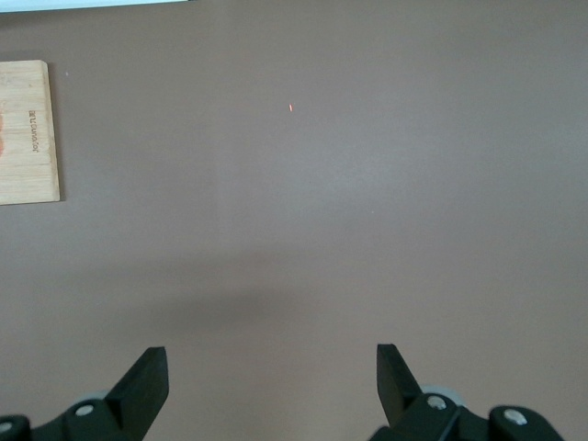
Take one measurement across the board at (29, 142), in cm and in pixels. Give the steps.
Actual size: about 23.6 cm
Edge pixels: (29, 61), (29, 202)
Size in pixels = 202 - 61 = 141 px
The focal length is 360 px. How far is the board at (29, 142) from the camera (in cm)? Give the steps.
Depth = focal length * actual size / size in pixels = 360 * 23.6 / 141 = 60.3 cm
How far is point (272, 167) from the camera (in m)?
0.618
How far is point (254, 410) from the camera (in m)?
0.644
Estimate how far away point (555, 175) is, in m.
0.621
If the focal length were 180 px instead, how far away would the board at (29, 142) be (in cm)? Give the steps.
Depth = focal length * actual size / size in pixels = 180 * 23.6 / 141 = 30.1 cm
